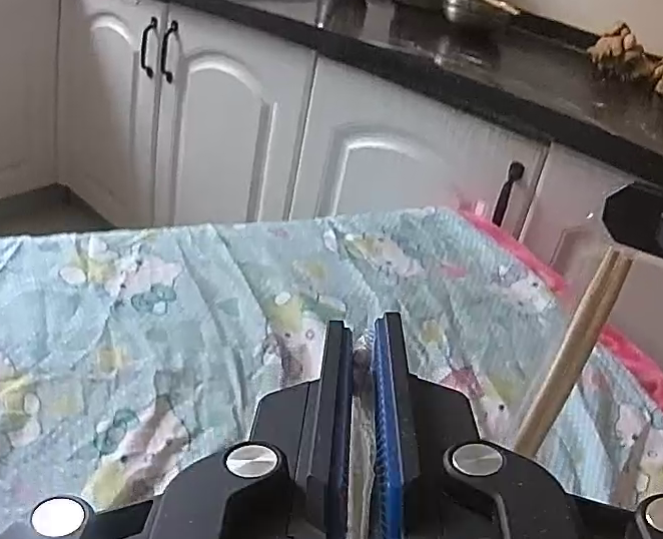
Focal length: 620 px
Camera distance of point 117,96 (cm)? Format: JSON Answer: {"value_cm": 128.6}
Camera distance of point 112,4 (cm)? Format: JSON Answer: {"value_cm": 119.6}
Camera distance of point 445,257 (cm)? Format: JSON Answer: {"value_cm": 69.1}
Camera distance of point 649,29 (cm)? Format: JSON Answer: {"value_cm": 105.1}
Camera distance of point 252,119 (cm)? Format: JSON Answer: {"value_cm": 105.0}
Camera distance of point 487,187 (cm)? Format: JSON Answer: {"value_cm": 81.3}
